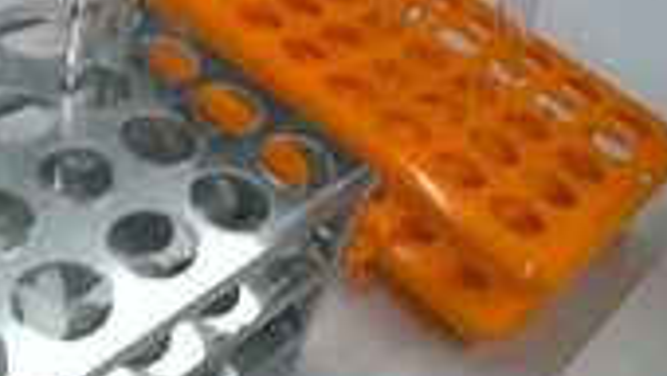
Point (x=504, y=174) has a depth from the camera of 27.1 centimeters.
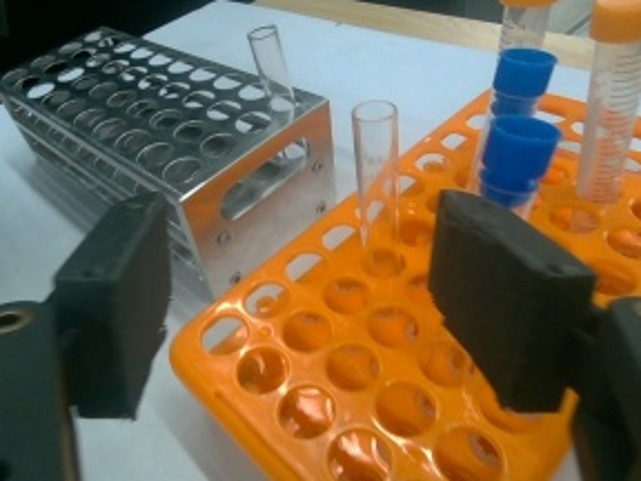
Point (x=361, y=266) has a depth from the camera of 20.3 centimeters.
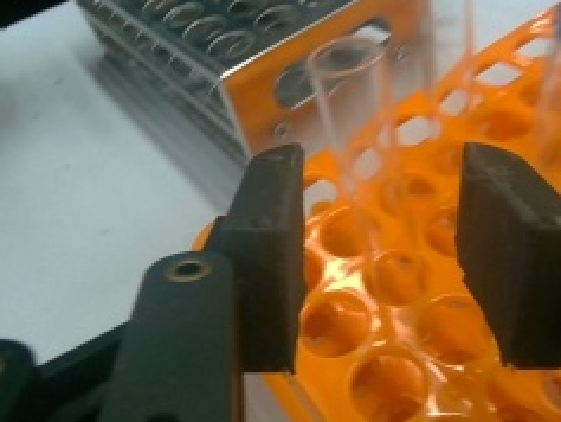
Point (x=197, y=197) has a depth from the camera of 26.4 centimeters.
